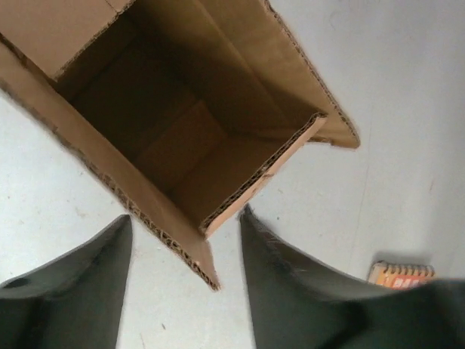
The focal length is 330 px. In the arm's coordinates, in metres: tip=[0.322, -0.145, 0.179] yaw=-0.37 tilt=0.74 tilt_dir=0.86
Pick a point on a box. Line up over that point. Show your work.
Box: at (172, 87)
Where the gripper would land: (135, 167)
Offset right in the image ≈ 0.034 m
Offset up in the image ≈ 0.074 m
Image right, in the arm's axes = (cos(yaw), sin(yaw)) = (cos(-0.37), sin(-0.37)) = (0.932, -0.362)
Image up, in the arm's axes = (-sin(yaw), cos(yaw)) = (0.362, 0.932)
Move = offset right × image right + offset up × image up = 0.034 × (0.932, -0.362) + 0.074 × (0.362, 0.932) = (0.058, 0.057) m
Goal = tip + move = (0.322, -0.145) + (0.058, 0.057) = (0.380, -0.088) m
Length of the move = √(0.058² + 0.057²) = 0.081 m
Lined up before the move (within 0.02 m)? 0.081 ≥ 0.02, so no
